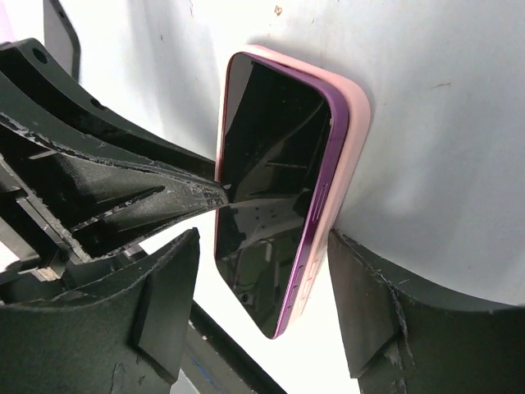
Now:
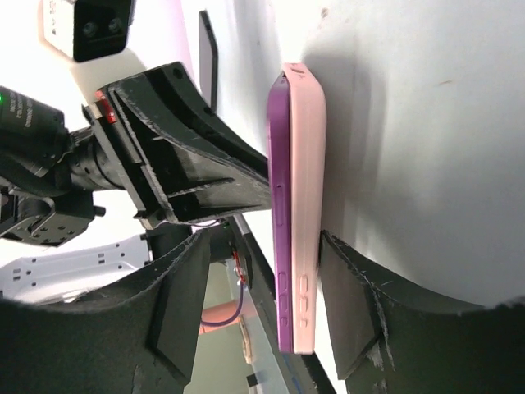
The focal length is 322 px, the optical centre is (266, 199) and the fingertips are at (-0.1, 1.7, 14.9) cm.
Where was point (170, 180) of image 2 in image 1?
[67, 210]
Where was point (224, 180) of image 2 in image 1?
[151, 190]
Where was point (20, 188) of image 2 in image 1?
out of view
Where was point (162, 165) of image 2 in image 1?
[52, 190]
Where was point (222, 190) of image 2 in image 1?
[149, 202]
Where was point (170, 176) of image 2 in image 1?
[66, 204]
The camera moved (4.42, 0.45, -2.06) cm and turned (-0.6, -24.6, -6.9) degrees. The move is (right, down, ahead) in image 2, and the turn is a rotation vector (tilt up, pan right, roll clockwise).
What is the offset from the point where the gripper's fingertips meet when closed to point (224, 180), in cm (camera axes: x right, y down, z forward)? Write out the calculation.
In image 1: (151, 190)
Lens distortion: small
With the camera's turn undone = (151, 190) rotated by (0.6, 24.6, 6.9) degrees = (296, 182)
Parallax in x = 296 - 224 = 72 px
Pixels from centre = 296 - 266 = 30 px
Depth = (focal length * move right - pixels from centre * move ahead) / parallax = (322 * 4.42 - 30 * (-2.06)) / 72 = (1423.24 - (-61.8)) / 72 = 1485.04 / 72 = 20.6 cm
Right of the camera = (x - centre x) * depth / focal length = (224 - 266) * 20.6 / 322 = -2.7 cm
Down from the camera = (y - centre y) * depth / focal length = (180 - 199) * 20.6 / 322 = -1.2 cm
From the fingertips = (right, down, depth) - fingertips = (-2.7, -1.2, 20.6) - (-0.1, 1.7, 14.9) = (-2.6, -2.9, 5.7) cm
Between the fingers? no
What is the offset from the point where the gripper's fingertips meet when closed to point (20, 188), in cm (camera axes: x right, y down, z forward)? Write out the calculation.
In image 1: out of view, so can't triangulate
Depth ≈ 23.4 cm
Right of the camera ≈ -18.1 cm
Down from the camera ≈ -0.8 cm
From the fingertips = (right, down, depth) - fingertips = (-18.1, -0.8, 23.4) - (-0.1, 1.7, 14.9) = (-18.0, -2.5, 8.5) cm
Between the fingers? no
